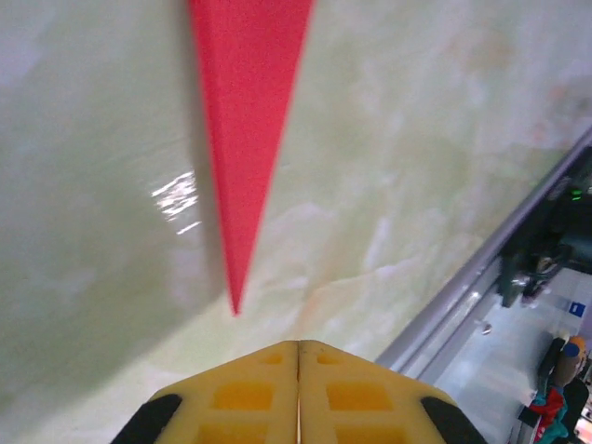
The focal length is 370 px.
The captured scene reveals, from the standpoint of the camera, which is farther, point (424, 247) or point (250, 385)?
point (424, 247)

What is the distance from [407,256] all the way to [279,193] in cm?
9.4

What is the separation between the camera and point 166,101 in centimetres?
8.0

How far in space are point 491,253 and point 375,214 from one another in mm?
165

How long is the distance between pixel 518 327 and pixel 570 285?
0.25 meters

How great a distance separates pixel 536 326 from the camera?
0.49 m

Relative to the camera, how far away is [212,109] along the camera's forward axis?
86 millimetres

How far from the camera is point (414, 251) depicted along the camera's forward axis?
0.18 m

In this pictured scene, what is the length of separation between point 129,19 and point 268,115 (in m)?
0.04

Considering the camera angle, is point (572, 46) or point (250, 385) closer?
point (250, 385)

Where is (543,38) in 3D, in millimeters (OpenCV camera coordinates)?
(144, -107, 211)

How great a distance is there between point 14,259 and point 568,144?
396 mm

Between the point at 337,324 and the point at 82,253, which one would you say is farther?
the point at 337,324

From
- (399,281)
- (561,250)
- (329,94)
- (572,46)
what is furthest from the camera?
(561,250)

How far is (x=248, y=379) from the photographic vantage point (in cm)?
7.1

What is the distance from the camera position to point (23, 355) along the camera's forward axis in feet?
0.25

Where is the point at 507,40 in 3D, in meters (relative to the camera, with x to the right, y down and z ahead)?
(0.106, -0.091, 0.181)

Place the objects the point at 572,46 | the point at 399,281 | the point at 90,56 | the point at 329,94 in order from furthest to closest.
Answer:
the point at 572,46, the point at 399,281, the point at 329,94, the point at 90,56

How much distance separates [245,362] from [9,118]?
0.06m

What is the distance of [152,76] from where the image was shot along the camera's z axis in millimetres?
77

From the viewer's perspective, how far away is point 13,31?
6.0 cm

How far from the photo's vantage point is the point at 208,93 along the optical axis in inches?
3.35

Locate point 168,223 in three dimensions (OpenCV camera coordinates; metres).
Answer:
(-0.031, 0.000, 0.090)
